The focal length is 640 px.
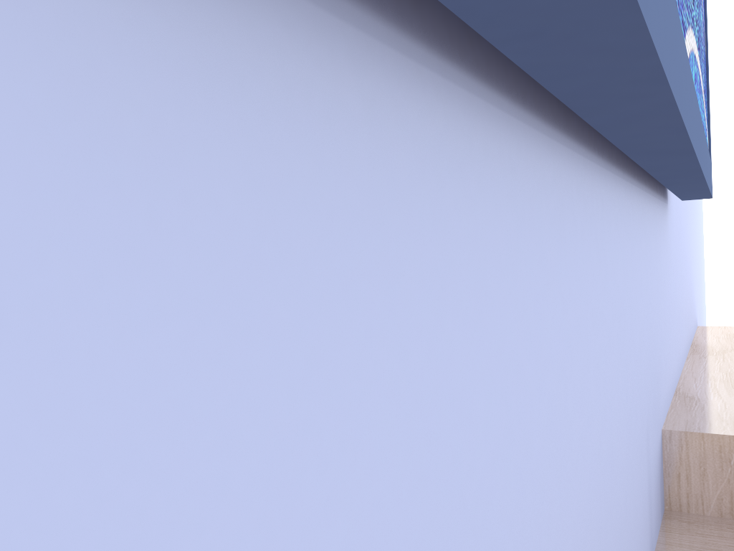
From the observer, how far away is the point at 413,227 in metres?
0.22

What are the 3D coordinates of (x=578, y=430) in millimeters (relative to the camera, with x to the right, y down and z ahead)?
(148, 108, 443)

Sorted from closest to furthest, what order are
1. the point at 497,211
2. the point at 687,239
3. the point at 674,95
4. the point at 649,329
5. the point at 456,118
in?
the point at 456,118 → the point at 497,211 → the point at 674,95 → the point at 649,329 → the point at 687,239

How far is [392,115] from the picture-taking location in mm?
206

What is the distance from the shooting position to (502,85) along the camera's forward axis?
309 mm

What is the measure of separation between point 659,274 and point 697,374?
0.48 metres

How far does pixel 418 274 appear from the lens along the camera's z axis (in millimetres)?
220

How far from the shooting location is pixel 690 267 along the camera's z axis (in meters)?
1.79

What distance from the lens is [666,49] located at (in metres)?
0.29

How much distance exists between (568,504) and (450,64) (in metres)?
0.29

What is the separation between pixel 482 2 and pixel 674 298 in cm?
119

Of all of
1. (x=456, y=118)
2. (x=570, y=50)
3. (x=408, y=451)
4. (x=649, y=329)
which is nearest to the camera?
(x=408, y=451)

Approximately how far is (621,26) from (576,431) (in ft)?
0.98

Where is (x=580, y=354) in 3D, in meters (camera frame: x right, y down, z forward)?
(0.15, 0.06, 0.46)

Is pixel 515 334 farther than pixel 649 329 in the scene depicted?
No

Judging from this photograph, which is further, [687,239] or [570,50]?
[687,239]

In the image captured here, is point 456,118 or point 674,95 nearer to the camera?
point 456,118

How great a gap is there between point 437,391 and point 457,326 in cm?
3

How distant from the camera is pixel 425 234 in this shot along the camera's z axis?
227 mm

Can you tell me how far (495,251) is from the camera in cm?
29

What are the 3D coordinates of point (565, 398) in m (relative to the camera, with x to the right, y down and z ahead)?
(0.13, 0.08, 0.41)

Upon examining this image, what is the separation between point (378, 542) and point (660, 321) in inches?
35.7

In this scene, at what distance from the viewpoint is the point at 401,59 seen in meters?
0.21
